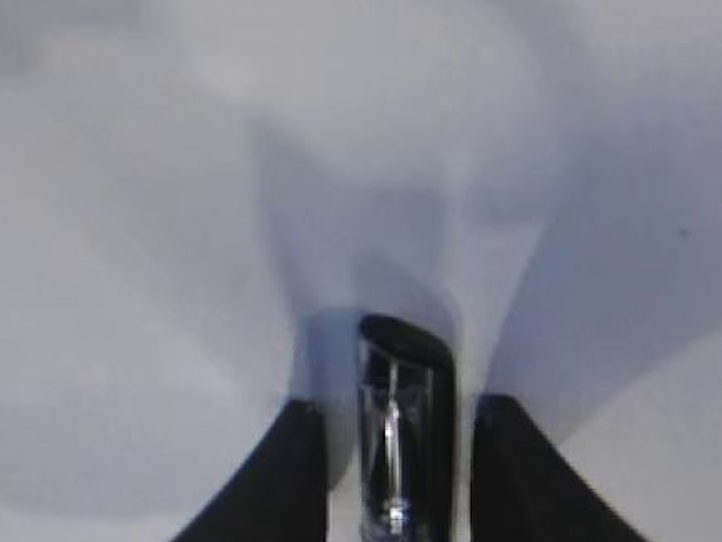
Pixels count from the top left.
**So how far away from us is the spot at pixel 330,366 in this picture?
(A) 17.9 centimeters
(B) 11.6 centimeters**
B

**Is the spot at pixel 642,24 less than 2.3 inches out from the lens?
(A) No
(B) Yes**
A

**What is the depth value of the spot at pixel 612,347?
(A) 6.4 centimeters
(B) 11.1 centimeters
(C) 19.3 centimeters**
B

